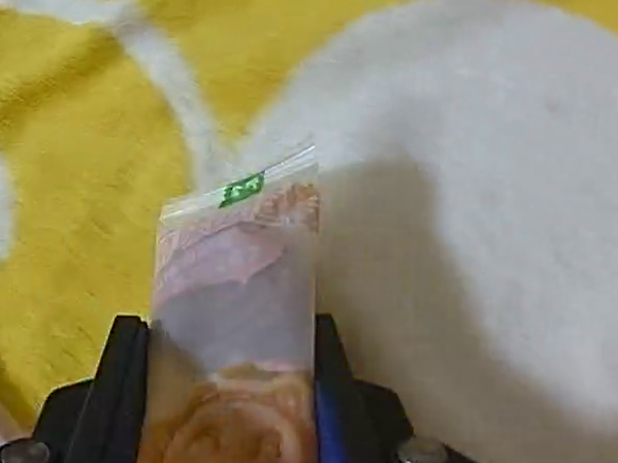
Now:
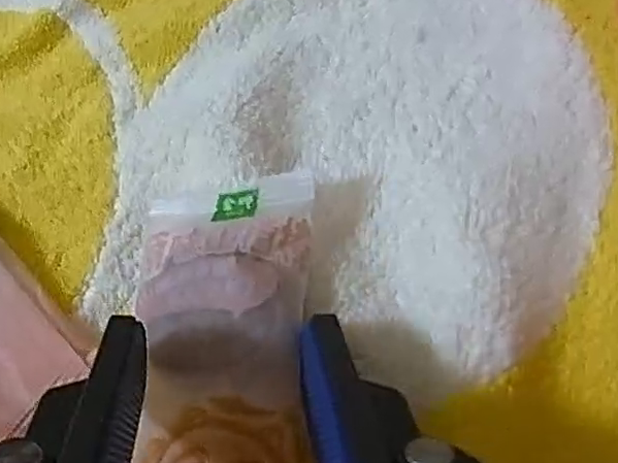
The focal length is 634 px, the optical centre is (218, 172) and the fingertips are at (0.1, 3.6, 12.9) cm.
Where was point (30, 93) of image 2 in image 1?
[84, 129]
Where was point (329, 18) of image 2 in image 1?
[438, 68]
